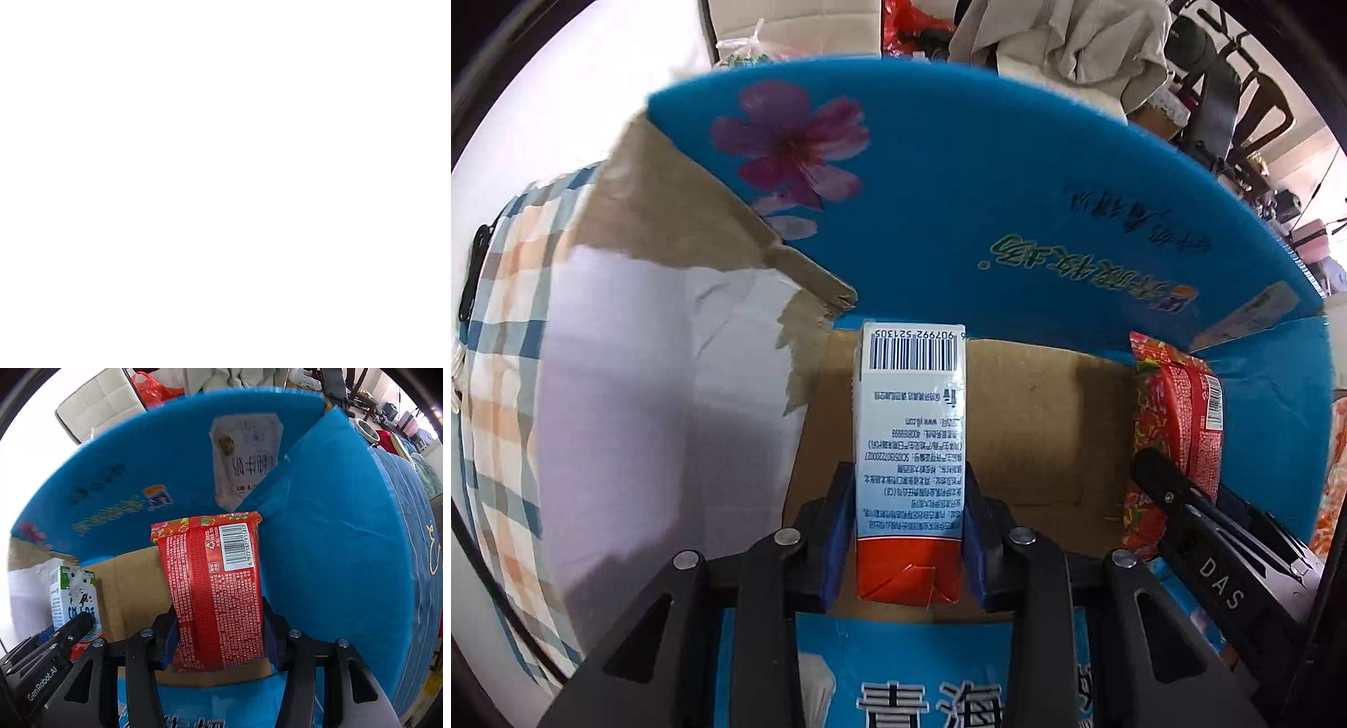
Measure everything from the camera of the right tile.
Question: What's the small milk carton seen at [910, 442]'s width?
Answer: 3.1 centimetres

